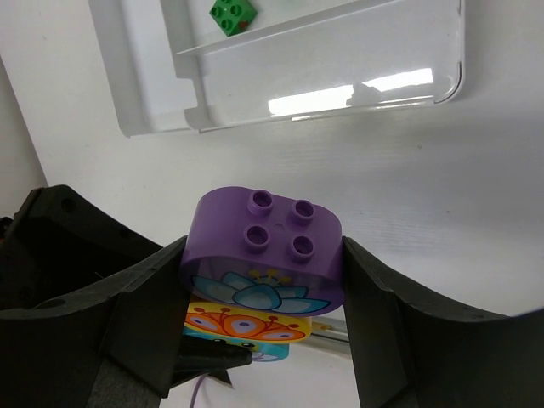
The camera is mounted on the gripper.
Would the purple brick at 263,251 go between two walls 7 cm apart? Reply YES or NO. YES
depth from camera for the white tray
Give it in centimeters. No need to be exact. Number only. 31
